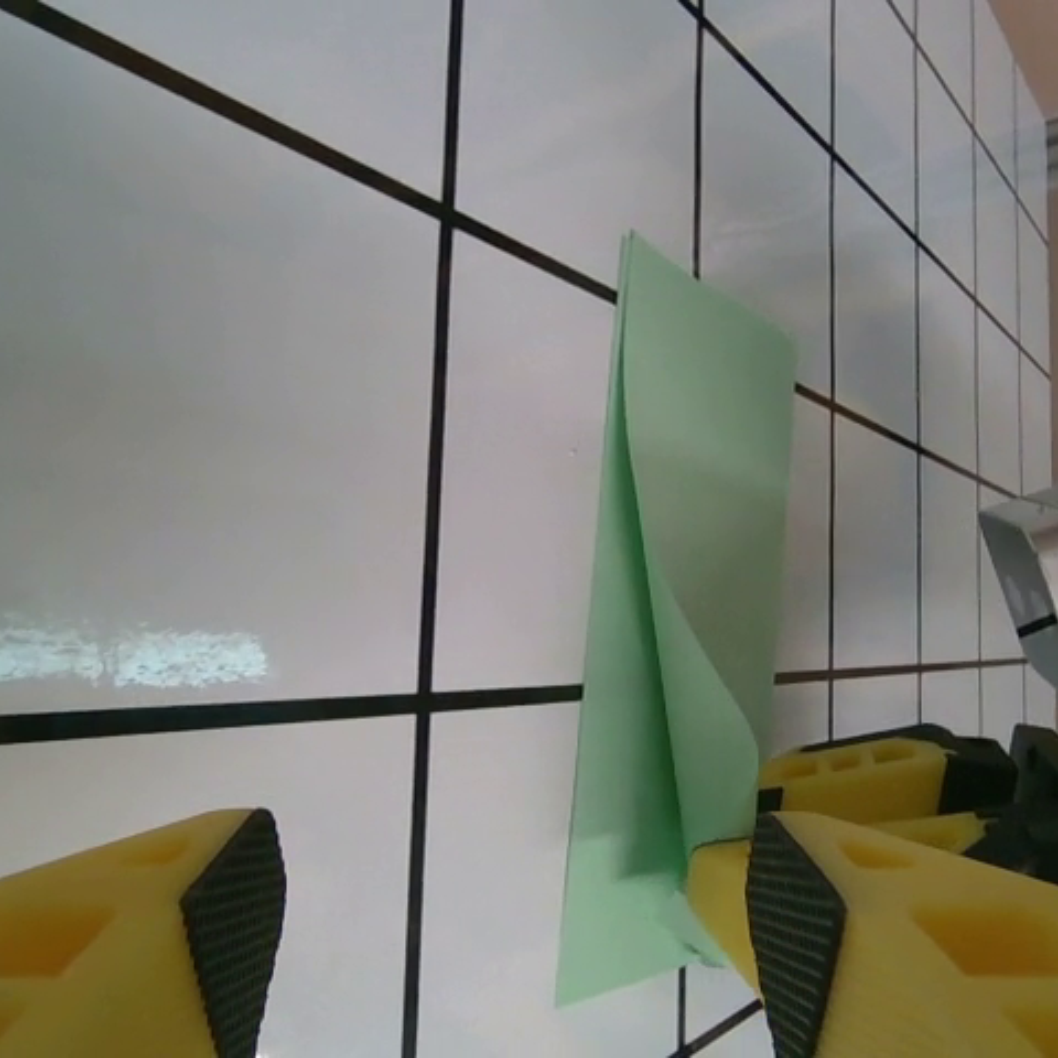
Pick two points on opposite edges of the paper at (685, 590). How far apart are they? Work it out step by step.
Actual size ~ 19.3 cm
Edges: (651, 974), (713, 289)
Size in the image = sqrt((713 - 651)**2 + (974 - 289)**2) = 688 px
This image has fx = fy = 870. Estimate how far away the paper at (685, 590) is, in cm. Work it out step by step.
Distance = focal length * actual size / size in the image = 870 * 19.3 / 688 = 24.4 cm
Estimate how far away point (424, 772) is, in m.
0.17
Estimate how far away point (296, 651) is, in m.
0.15
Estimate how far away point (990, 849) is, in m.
0.17
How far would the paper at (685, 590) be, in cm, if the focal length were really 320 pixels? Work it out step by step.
Distance = focal length * actual size / size in the image = 320 * 19.3 / 688 = 9.0 cm
